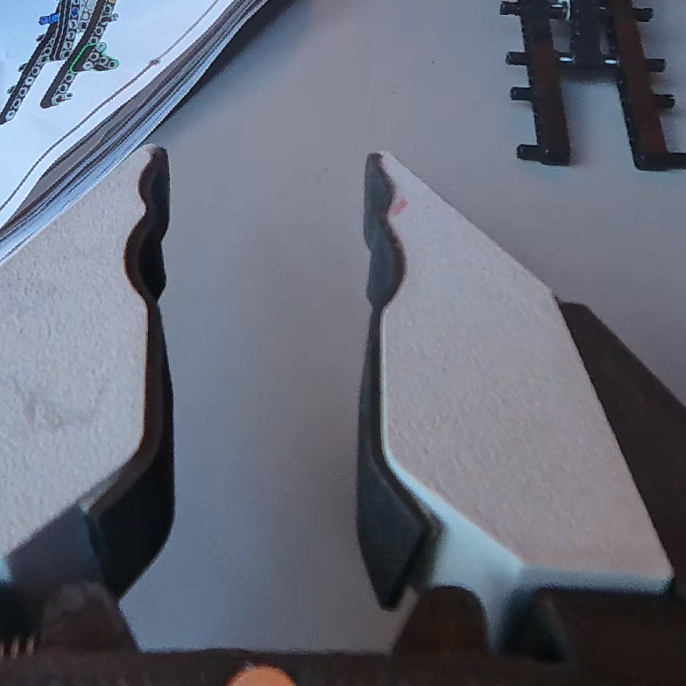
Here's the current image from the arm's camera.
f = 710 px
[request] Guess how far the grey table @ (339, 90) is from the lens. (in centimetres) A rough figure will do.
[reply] 25
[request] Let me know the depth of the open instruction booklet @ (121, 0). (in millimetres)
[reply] 236
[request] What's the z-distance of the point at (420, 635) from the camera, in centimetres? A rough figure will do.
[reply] 6
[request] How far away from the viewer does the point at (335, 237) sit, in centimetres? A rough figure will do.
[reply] 22
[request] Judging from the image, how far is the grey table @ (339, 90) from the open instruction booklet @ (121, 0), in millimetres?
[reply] 88
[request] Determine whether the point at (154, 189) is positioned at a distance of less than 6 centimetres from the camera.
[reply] nope
